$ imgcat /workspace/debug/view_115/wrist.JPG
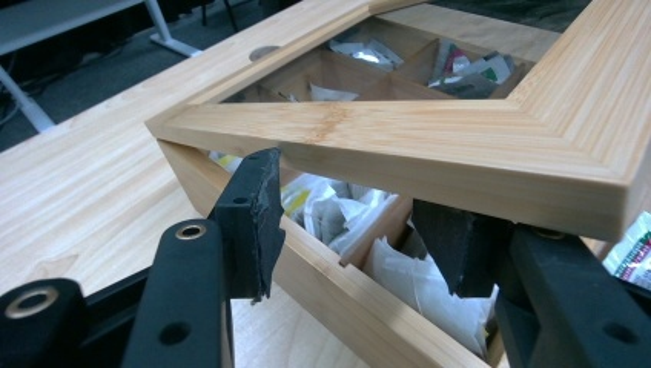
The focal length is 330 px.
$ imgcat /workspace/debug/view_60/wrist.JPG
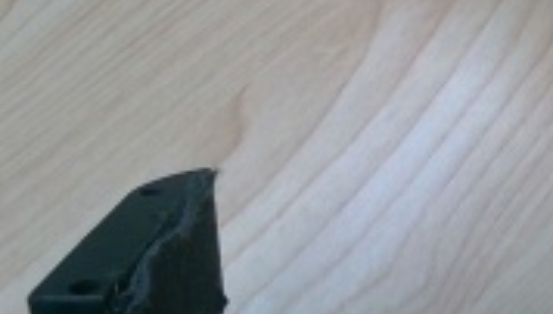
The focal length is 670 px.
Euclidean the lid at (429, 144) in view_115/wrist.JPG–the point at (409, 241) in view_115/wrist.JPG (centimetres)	11.9
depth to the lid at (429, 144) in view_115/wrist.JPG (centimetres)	8.4
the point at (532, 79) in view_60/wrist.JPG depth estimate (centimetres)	16.2
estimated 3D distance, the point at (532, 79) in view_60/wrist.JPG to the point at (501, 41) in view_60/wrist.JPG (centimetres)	1.5
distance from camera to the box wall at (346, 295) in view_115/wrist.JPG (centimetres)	14.0
